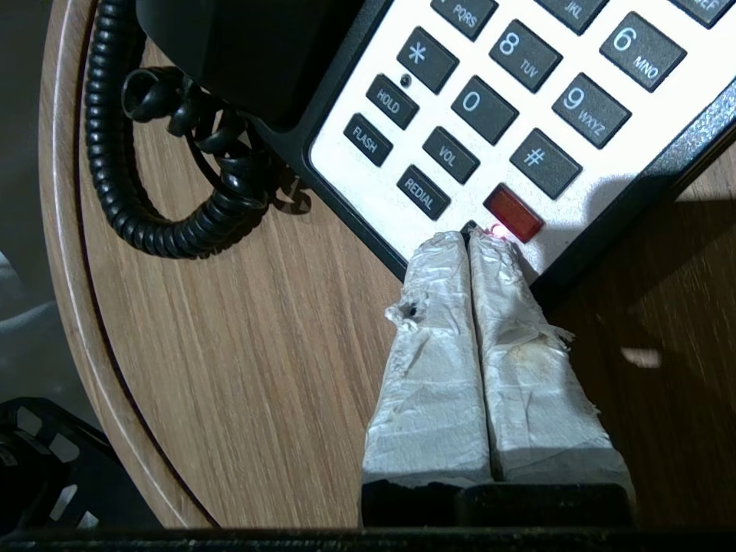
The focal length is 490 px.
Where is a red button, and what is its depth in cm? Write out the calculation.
Location: (504, 204)
Opposite edges: (492, 193), (534, 234)
Size in the image = sqrt((534 - 492)^2 + (234 - 193)^2) = 59 px
Actual size: about 1.5 cm
Distance from the camera = focal length * actual size / size in the image = 490 * 1.5 / 59 = 12.5 cm
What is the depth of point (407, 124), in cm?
13.5
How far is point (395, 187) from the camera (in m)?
0.140
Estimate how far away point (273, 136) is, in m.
0.156
